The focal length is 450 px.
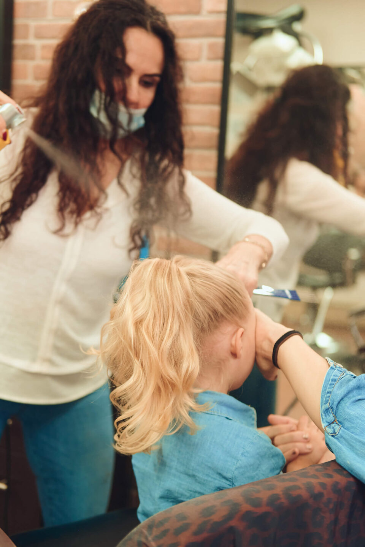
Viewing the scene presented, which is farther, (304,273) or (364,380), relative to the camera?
(304,273)

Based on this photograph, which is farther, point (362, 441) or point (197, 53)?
point (197, 53)

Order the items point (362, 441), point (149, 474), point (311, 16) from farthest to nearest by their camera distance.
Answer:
1. point (311, 16)
2. point (149, 474)
3. point (362, 441)

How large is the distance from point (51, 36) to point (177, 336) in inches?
37.5

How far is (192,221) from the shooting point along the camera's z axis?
1278mm

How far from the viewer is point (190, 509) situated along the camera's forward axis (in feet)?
2.08

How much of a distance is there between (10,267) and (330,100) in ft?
3.15

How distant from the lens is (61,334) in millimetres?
1247

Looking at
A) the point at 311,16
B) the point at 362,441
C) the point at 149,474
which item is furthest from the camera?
the point at 311,16

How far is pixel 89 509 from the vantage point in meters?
1.38

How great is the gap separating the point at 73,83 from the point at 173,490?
102 cm

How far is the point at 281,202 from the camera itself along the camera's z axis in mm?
1240

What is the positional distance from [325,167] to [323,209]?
11 centimetres

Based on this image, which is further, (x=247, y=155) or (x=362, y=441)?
(x=247, y=155)

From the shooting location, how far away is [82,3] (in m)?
1.22

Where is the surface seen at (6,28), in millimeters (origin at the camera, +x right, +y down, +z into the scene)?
(-512, -715, 1307)

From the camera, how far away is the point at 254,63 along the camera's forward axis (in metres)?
1.20

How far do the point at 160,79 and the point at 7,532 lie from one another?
4.60 feet

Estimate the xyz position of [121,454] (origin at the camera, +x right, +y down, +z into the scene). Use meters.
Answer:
(-0.20, 0.59, 1.47)

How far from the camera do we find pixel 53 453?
1300 millimetres

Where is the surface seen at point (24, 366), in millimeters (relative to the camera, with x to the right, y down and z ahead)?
(-432, 255, 1226)

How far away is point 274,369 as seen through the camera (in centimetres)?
104

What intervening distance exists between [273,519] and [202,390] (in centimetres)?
29
